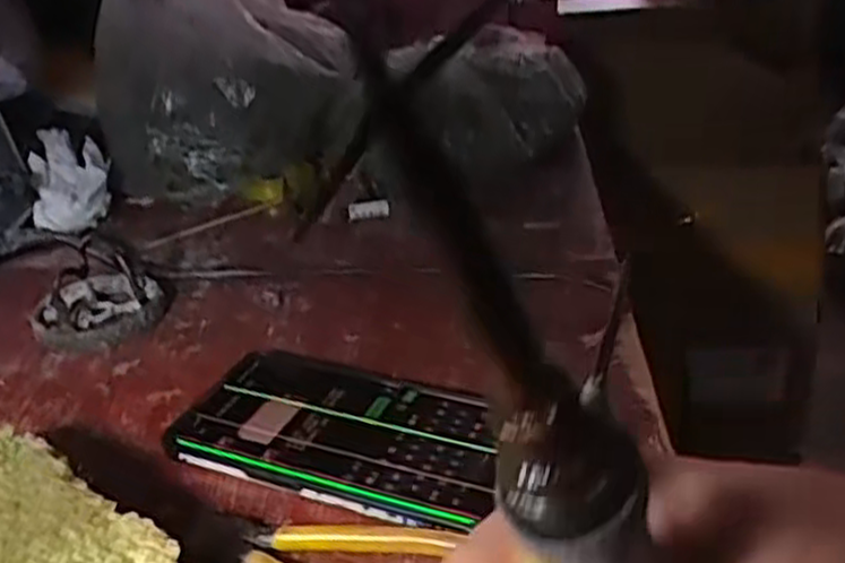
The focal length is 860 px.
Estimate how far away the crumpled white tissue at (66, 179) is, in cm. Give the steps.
Opposite edges: (64, 129), (64, 233)
Real size ≈ 7.4 cm
Size in pixels = 233 - 129 = 104 px
Depth = focal length · real size / size in pixels = 860 · 7.4 / 104 = 61.2 cm
